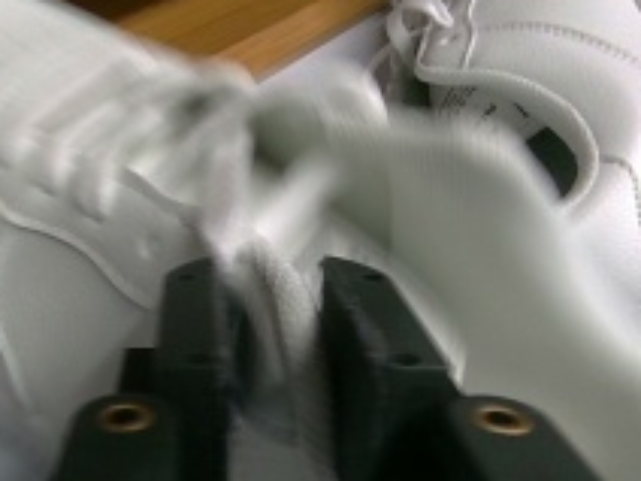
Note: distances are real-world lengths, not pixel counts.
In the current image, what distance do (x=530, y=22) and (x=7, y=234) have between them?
0.611 feet

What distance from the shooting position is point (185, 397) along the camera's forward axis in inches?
2.96

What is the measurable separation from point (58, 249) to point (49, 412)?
1.62 inches

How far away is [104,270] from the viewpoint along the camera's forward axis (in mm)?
156

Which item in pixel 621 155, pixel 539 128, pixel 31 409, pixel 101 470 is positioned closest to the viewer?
pixel 101 470

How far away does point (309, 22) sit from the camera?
356mm

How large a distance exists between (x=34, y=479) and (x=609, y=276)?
0.173 meters

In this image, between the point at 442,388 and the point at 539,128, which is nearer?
the point at 442,388

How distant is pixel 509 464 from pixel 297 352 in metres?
0.038

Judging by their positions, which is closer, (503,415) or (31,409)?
(503,415)

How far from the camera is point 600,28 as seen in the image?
0.778 feet

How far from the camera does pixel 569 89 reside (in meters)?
0.223

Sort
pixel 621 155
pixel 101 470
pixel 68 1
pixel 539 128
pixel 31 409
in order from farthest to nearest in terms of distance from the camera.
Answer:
pixel 68 1
pixel 539 128
pixel 621 155
pixel 31 409
pixel 101 470

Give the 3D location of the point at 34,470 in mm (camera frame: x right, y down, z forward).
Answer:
(-78, 63, 167)

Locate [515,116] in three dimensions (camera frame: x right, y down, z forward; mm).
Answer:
(68, -44, 250)

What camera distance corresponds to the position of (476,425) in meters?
0.073

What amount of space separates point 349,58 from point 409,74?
78 millimetres

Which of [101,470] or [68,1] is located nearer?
[101,470]

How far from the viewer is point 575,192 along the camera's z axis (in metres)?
0.207

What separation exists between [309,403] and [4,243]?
10.4cm

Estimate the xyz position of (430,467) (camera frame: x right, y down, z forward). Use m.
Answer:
(0.013, 0.027, 0.079)

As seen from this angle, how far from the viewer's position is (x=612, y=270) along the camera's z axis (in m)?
0.204

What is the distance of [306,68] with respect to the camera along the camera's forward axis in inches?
13.45
